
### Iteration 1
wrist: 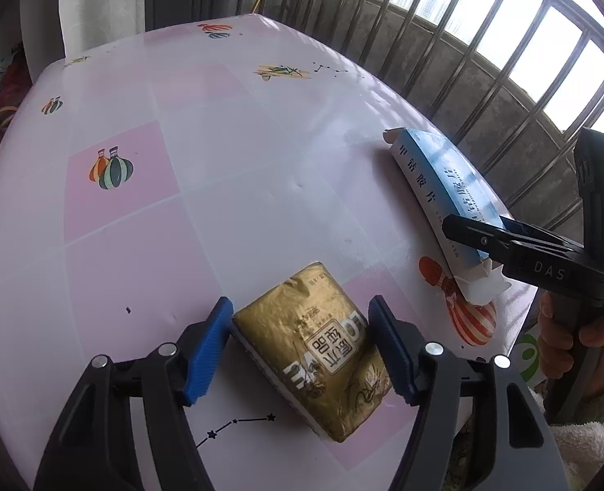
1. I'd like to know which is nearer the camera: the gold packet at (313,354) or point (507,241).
the gold packet at (313,354)
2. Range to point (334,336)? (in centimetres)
9.6 cm

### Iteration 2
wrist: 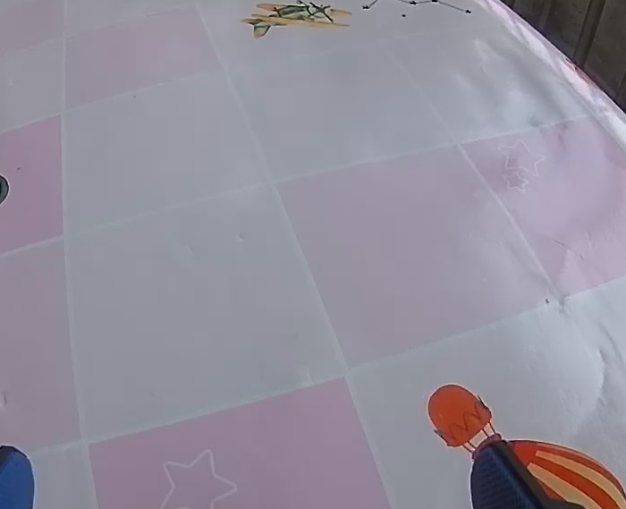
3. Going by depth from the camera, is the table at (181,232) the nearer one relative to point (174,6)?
yes
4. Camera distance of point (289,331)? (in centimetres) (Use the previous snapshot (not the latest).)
9.3 cm
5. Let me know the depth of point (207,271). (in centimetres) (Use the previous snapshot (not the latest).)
13.2 cm
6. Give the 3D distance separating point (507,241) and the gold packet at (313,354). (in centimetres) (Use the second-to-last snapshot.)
14.2 cm
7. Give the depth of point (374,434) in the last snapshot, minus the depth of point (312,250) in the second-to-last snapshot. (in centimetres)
2.8 cm
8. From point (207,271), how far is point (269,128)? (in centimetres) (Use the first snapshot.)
13.3 cm
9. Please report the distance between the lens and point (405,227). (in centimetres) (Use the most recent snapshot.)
23.7 cm
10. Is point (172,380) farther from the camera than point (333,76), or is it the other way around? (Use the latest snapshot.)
point (333,76)
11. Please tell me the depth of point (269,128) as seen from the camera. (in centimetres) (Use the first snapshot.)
19.6 cm
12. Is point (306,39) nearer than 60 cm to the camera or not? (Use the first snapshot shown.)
yes
